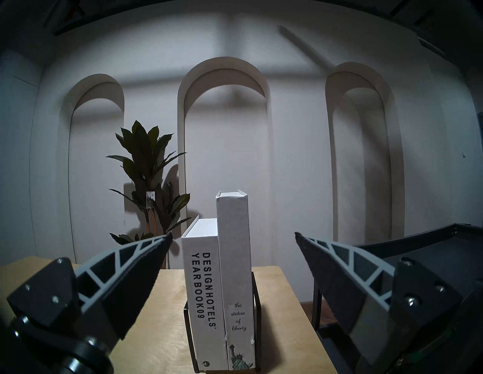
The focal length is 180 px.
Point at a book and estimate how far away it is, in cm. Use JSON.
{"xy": [200, 238], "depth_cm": 22.6}
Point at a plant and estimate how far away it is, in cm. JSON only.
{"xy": [144, 147], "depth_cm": 121.6}
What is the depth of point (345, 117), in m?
1.72
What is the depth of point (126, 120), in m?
1.49
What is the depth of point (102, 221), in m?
1.67
